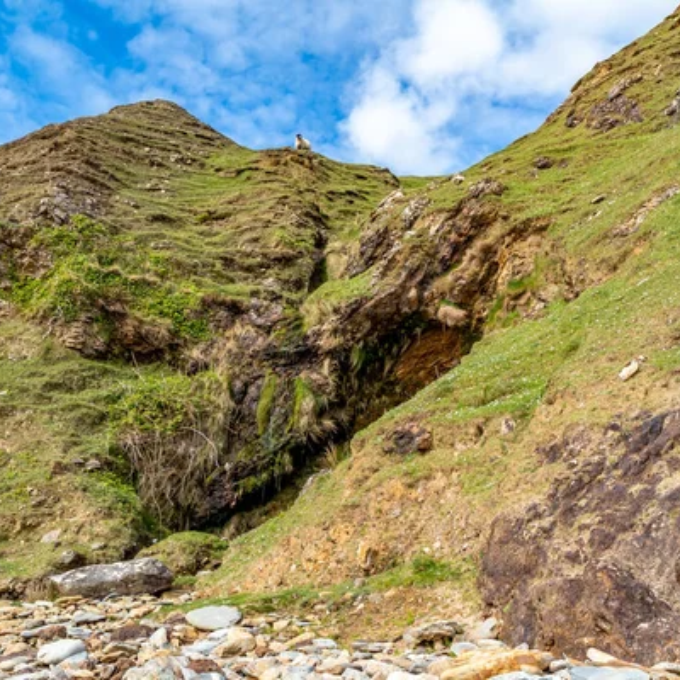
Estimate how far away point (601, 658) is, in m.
6.797
